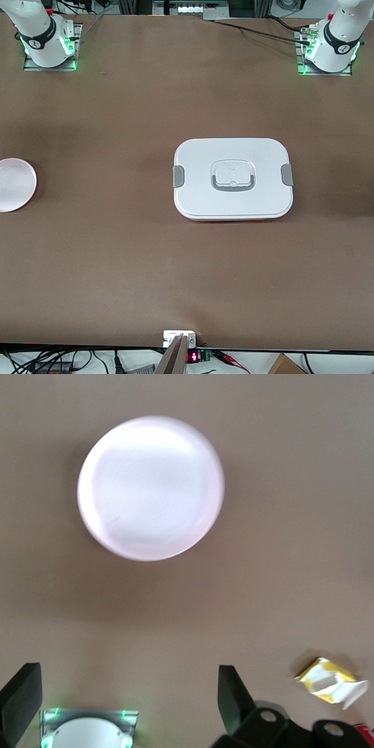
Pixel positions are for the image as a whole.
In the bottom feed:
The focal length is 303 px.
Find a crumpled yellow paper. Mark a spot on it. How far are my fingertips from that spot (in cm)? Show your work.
Where the fingertips would meet: at (132, 672), depth ≈ 16.4 cm
Crumpled yellow paper: at (329, 679), depth ≈ 57.9 cm
Ahead = object depth - fingertip depth = 57.9 - 16.4 = 41.5 cm
Right of the fingertips ≈ 35.5 cm
Down from the fingertips ≈ 16.8 cm
Straight-line distance = sqrt(ahead^2 + right^2 + down^2) = sqrt(41.5^2 + 35.5^2 + 16.8^2) = 57.1 cm
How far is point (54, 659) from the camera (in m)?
0.525
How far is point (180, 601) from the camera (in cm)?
49.1
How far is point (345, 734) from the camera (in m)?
0.092
